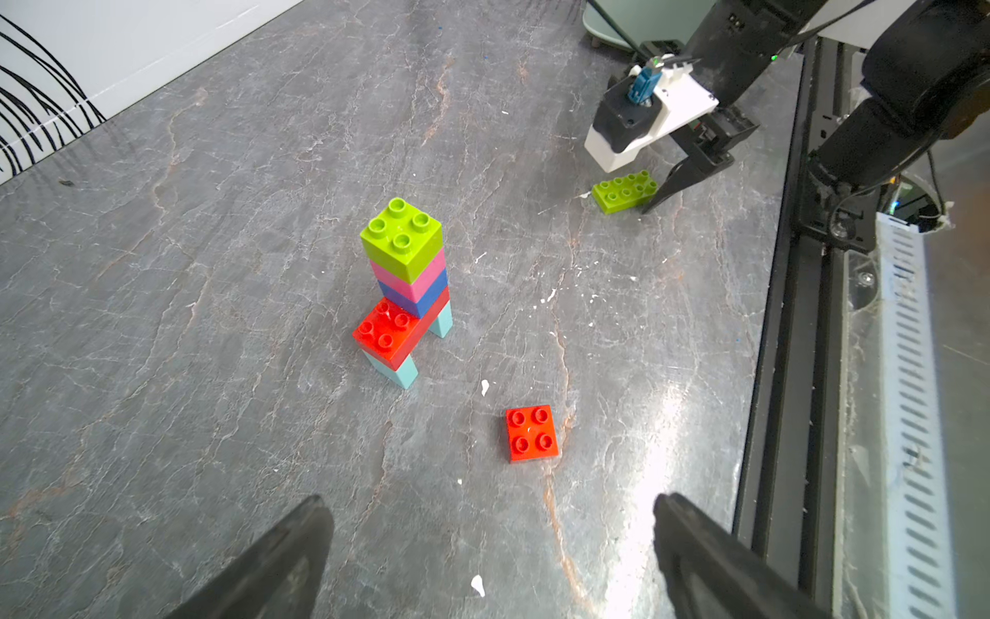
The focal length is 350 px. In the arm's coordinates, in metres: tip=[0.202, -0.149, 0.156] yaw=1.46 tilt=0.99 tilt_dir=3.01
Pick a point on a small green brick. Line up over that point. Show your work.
Small green brick: pixel (403, 235)
Going straight down, the gripper lands at: (484, 517)
Error right in the picture ≈ -0.045 m
Error up in the picture ≈ 0.119 m
Picture right, in the arm's axes = (cos(yaw), sin(yaw)) = (cos(1.46), sin(1.46)) = (0.111, 0.994)
Picture up, in the arm's axes = (-sin(yaw), cos(yaw)) = (-0.994, 0.111)
Move = error right × picture right + error up × picture up = -0.045 × (0.111, 0.994) + 0.119 × (-0.994, 0.111) = (-0.123, -0.032) m
New position = tip + move = (0.202, -0.149) + (-0.123, -0.032) = (0.079, -0.181) m
Distance to move = √((-0.123)² + (-0.032)²) = 0.127 m
Already lined up (within 0.02 m)? 0.127 ≥ 0.02, so no
